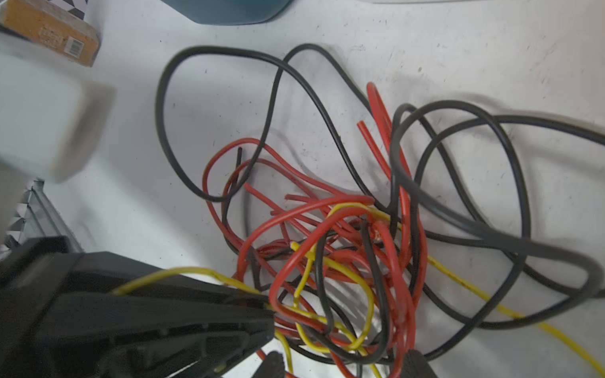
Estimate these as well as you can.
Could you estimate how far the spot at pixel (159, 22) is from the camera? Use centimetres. 35.1
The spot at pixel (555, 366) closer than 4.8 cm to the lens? no
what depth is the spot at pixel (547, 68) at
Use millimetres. 108
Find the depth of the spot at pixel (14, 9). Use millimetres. 380
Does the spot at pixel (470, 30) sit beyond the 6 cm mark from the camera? yes
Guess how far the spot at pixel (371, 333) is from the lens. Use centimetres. 13.0
